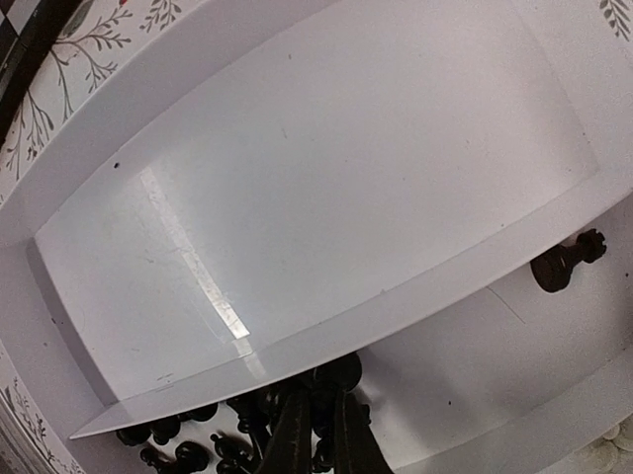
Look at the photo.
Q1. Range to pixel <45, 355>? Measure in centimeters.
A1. About 12.5 cm

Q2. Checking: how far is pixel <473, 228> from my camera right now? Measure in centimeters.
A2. About 10.4 cm

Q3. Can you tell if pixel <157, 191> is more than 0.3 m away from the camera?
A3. Nope

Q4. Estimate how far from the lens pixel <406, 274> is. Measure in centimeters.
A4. About 11.0 cm

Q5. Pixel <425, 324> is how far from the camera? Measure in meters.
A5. About 0.110 m

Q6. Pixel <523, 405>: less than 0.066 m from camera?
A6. Nope

